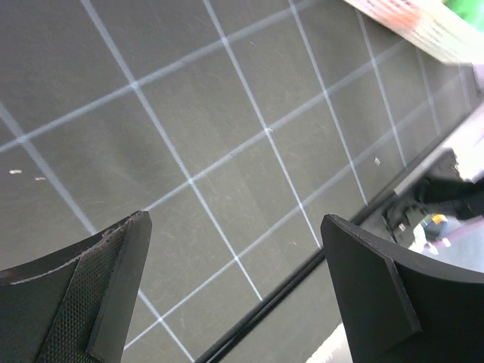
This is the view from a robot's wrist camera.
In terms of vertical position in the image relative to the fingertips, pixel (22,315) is further down.
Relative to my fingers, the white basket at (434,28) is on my right.
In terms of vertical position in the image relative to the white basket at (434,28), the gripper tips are further down.
